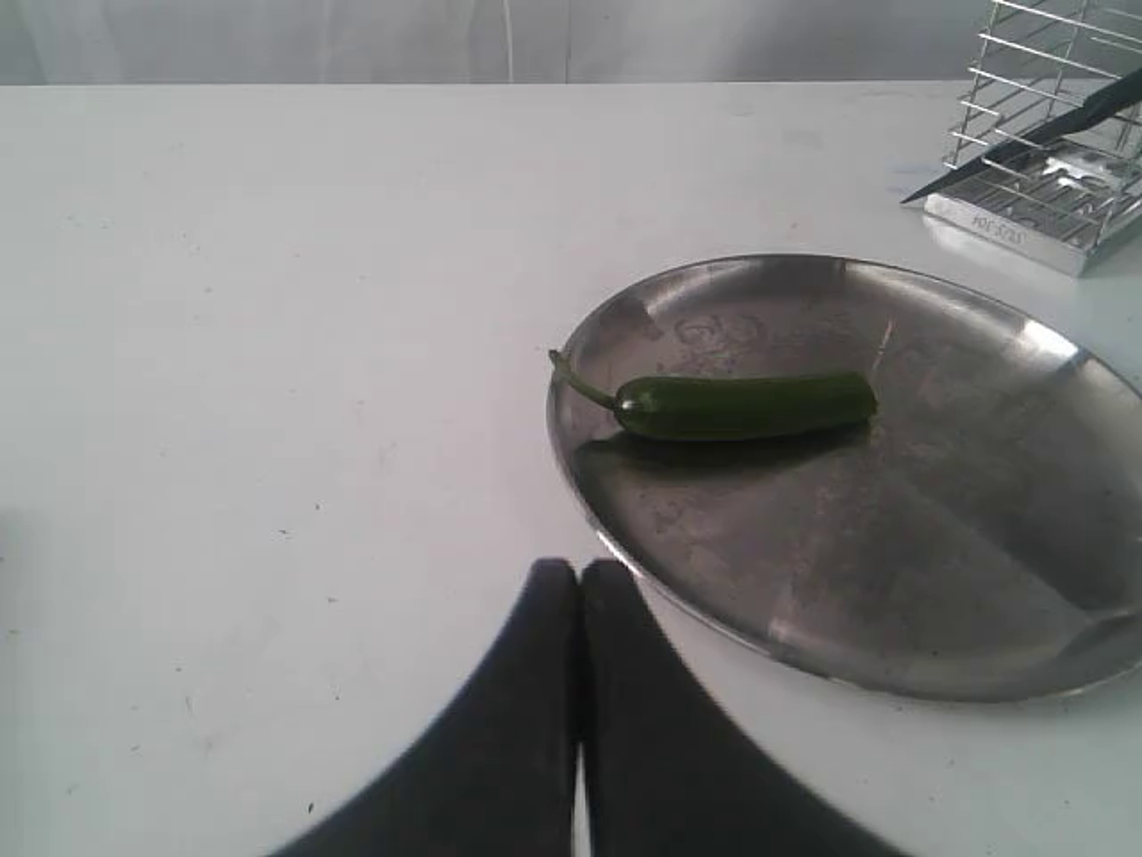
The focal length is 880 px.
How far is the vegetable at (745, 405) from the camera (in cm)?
37.8
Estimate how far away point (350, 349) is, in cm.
40.7
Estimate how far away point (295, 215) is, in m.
0.512
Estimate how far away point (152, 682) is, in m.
0.272
